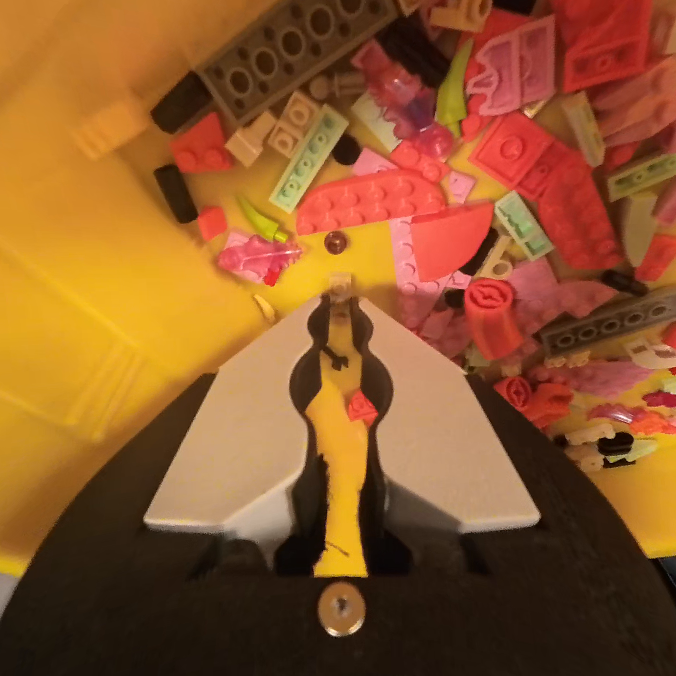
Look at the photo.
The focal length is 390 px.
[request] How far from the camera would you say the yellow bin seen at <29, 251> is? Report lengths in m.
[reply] approx. 0.087 metres
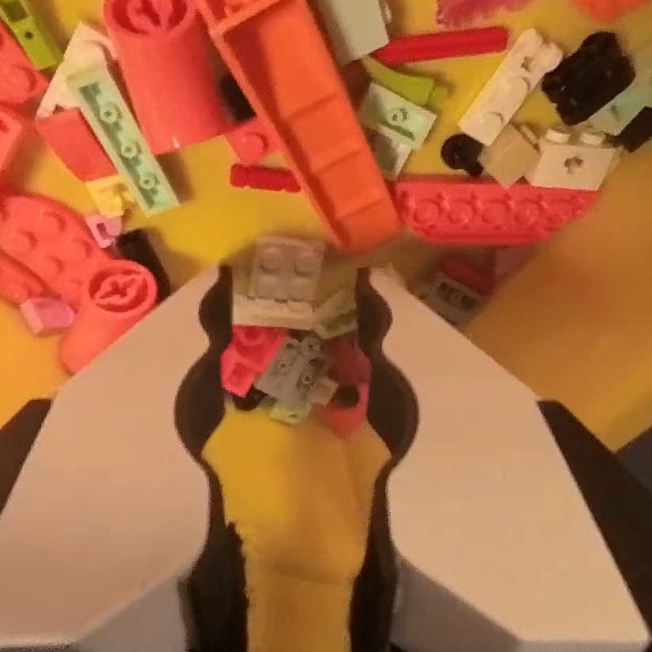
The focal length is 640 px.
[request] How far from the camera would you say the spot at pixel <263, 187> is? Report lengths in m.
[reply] approx. 0.135 metres
